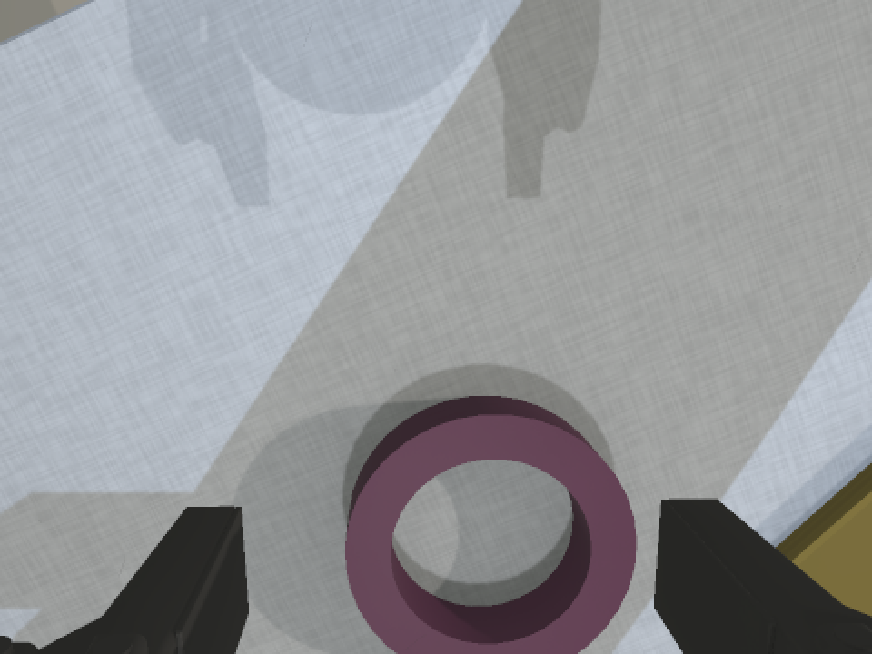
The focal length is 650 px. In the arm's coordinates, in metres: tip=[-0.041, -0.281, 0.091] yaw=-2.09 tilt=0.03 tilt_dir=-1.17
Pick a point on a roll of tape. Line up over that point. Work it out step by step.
Roll of tape: pixel (529, 616)
Going straight down, the gripper lands at: (414, 376)
Error right in the picture ≈ 0.045 m
Error up in the picture ≈ -0.096 m
Picture right, in the arm's axes = (cos(yaw), sin(yaw)) = (cos(-2.09), sin(-2.09)) = (-0.496, -0.868)
Picture up, in the arm's axes = (-sin(yaw), cos(yaw)) = (0.868, -0.496)
Move = error right × picture right + error up × picture up = 0.045 × (-0.496, -0.868) + (-0.096) × (0.868, -0.496) = (-0.106, 0.009) m
New position = tip + move = (-0.041, -0.281) + (-0.106, 0.009) = (-0.147, -0.272) m
Length of the move = √((-0.106)² + 0.009²) = 0.106 m
Already lined up (within 0.02 m)? 0.106 ≥ 0.02, so no
